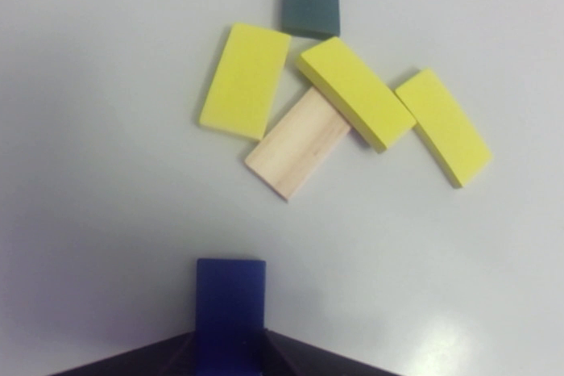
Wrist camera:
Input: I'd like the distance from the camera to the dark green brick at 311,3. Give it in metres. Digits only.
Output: 0.112
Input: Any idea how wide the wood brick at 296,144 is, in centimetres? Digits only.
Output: 1.9
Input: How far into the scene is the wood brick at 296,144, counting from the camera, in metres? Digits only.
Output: 0.113
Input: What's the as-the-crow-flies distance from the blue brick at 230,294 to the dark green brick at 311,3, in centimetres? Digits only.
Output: 11.0
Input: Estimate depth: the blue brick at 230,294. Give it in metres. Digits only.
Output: 0.124
